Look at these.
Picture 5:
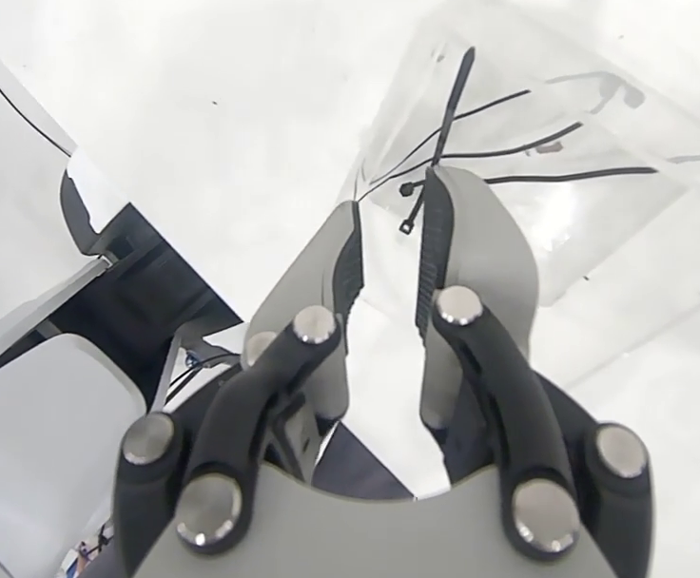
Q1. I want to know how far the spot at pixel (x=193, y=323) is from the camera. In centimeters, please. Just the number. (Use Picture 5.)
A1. 104.9

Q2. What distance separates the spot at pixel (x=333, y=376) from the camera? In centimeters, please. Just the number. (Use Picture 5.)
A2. 9.2

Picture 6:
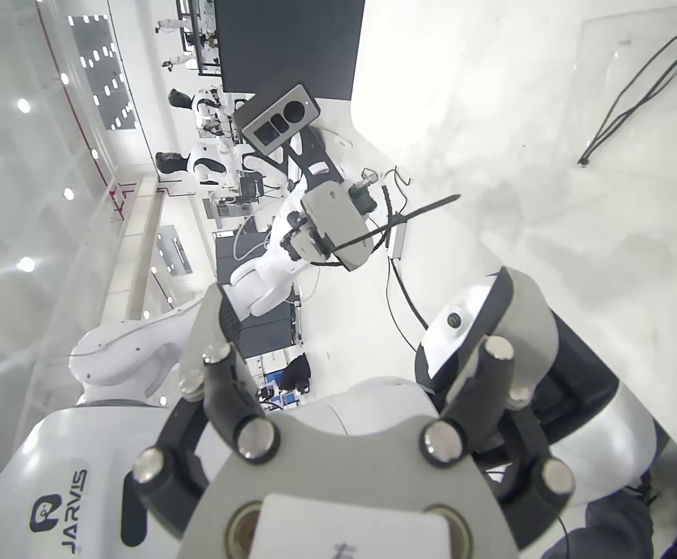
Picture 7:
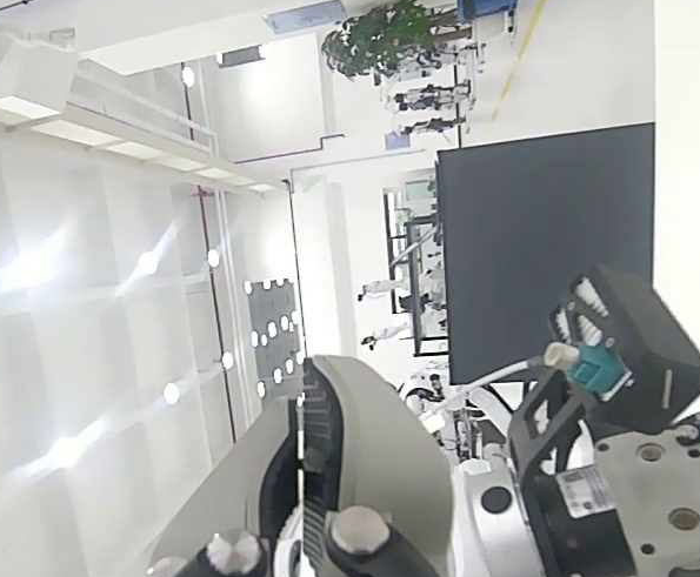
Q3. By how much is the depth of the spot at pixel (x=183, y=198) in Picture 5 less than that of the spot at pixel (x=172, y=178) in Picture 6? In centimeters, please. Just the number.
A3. 487.0

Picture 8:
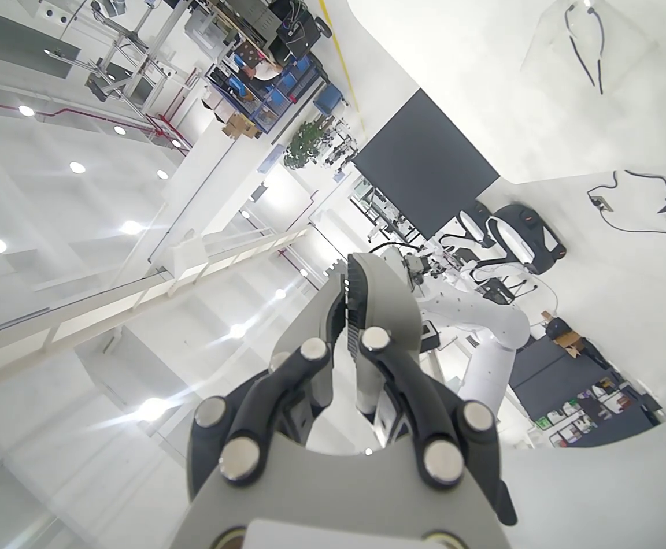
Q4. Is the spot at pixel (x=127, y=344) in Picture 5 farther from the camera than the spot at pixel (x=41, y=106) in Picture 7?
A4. No.

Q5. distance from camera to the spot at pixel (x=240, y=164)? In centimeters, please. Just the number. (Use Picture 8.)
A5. 487.5

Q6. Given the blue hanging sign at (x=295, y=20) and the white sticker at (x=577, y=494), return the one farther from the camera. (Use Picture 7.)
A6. blue hanging sign

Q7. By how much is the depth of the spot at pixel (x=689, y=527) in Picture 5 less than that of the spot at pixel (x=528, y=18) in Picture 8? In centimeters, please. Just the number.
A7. 4.6

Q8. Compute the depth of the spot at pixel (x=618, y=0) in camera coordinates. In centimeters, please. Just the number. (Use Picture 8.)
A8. 19.2

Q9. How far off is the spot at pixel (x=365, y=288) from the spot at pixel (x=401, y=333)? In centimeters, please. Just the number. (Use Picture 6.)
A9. 54.3

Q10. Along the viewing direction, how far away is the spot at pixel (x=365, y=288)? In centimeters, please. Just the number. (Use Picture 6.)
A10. 214.8

